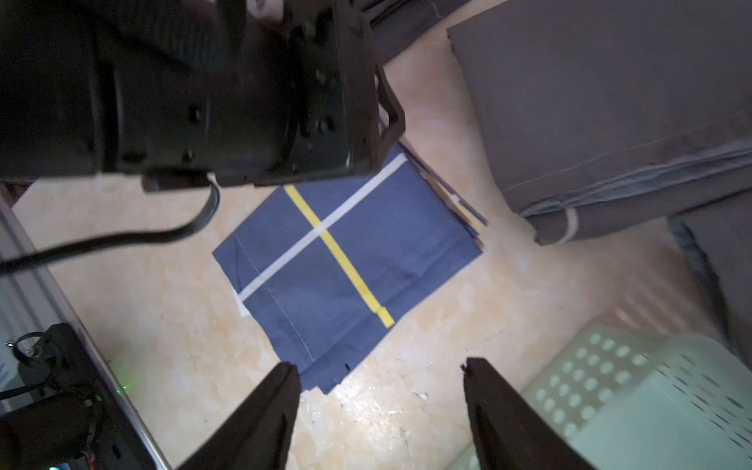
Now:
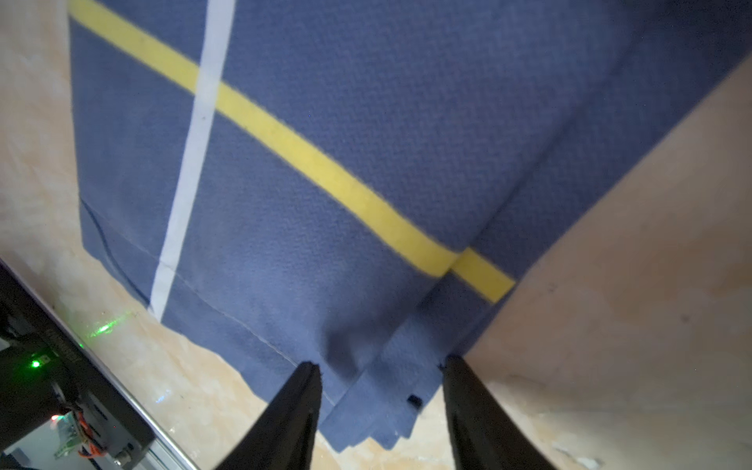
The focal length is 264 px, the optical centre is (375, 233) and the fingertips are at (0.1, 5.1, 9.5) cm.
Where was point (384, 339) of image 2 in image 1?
[346, 333]
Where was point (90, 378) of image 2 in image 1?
[118, 420]
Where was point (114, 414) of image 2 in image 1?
[132, 450]
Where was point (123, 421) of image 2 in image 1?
[137, 456]
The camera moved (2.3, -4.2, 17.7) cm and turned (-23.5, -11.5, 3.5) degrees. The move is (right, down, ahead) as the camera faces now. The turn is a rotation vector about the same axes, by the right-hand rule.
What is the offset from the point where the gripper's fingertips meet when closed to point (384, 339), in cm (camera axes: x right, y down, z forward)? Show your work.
Same point in image 1: (346, 333)
Lens distortion: small, but non-square pixels can throw off triangulation
Depth ≈ 9.4 cm
Right of the camera ≈ 0.3 cm
Down from the camera ≈ 3.5 cm
From the fingertips = (right, down, depth) - fingertips = (0.3, 3.5, 9.4) - (0.1, 5.1, 9.5) = (0.2, -1.6, -0.1) cm
Would closing now pinch that exact spot? maybe
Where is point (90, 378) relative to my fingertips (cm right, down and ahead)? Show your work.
Same point in image 1: (118, 420)
Lens distortion: small
Without the rotation = (118, 420) rotated by (23.5, 11.5, -3.5) degrees = (240, 284)
Parallax in x = 240 - 90 = 150 px
Pixels from centre = 240 - 375 = -135 px
Depth = (focal length * move right - pixels from centre * move ahead) / parallax = (264 * 2.3 - (-135) * 17.7) / 150 = (607.2 - (-2389.5)) / 150 = 2996.7 / 150 = 20.0 cm
Right of the camera ≈ -21.7 cm
Down from the camera ≈ 10.3 cm
From the fingertips = (right, down, depth) - fingertips = (-21.7, 10.3, 20.0) - (0.1, 5.1, 9.5) = (-21.8, 5.2, 10.5) cm
Would closing now pinch that exact spot? no
